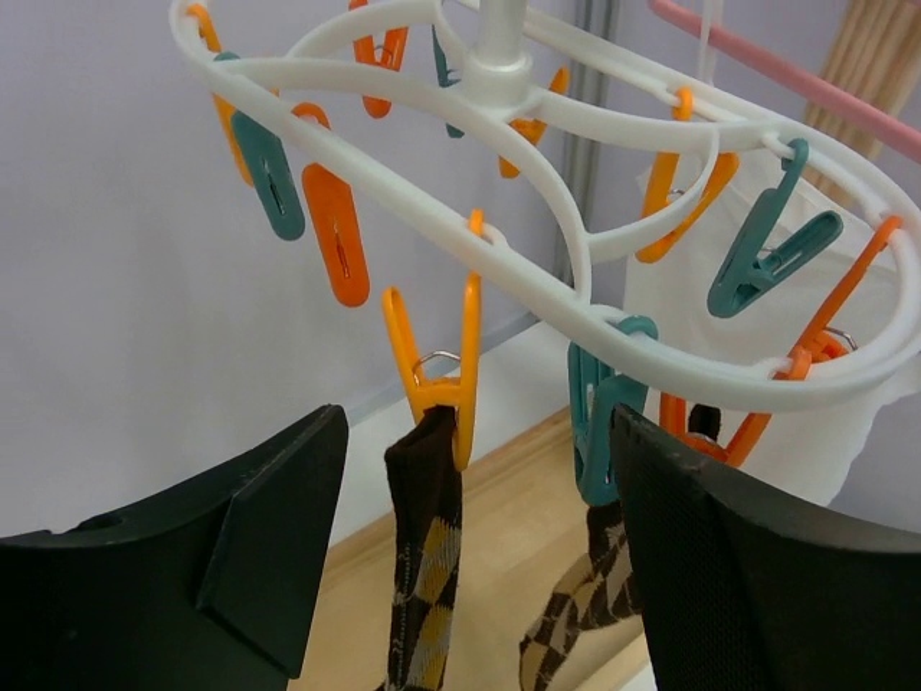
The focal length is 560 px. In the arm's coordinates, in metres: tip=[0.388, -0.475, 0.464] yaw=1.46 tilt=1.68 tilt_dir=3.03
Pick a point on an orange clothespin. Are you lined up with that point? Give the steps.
Orange clothespin: at (455, 392)
Spot straight below the gripper: (473, 459)
Error right in the picture ~ -0.005 m
Error up in the picture ~ 0.011 m
Picture right, in the arm's axes = (cos(yaw), sin(yaw)) = (cos(1.46), sin(1.46)) = (0.111, 0.994)
Picture up, in the arm's axes = (-sin(yaw), cos(yaw)) = (-0.994, 0.111)
Move = error right * picture right + error up * picture up = -0.005 * (0.111, 0.994) + 0.011 * (-0.994, 0.111) = (-0.011, -0.004) m
New position = tip + move = (0.388, -0.475) + (-0.011, -0.004) = (0.377, -0.479) m
Distance to move = sqrt((-0.011)**2 + (-0.004)**2) = 0.012 m
Lined up (within 0.02 m)? 0.012 < 0.02, so yes
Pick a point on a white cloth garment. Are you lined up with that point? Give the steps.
White cloth garment: at (808, 449)
Spot straight below the gripper: (473, 459)
Error right in the picture ~ 0.228 m
Error up in the picture ~ 0.137 m
Picture right, in the arm's axes = (cos(yaw), sin(yaw)) = (cos(1.46), sin(1.46)) = (0.111, 0.994)
Picture up, in the arm's axes = (-sin(yaw), cos(yaw)) = (-0.994, 0.111)
Move = error right * picture right + error up * picture up = 0.228 * (0.111, 0.994) + 0.137 * (-0.994, 0.111) = (-0.111, 0.242) m
New position = tip + move = (0.388, -0.475) + (-0.111, 0.242) = (0.277, -0.233) m
Distance to move = sqrt((-0.111)**2 + 0.242**2) = 0.266 m
Lined up (within 0.02 m)? 0.266 >= 0.02, so no
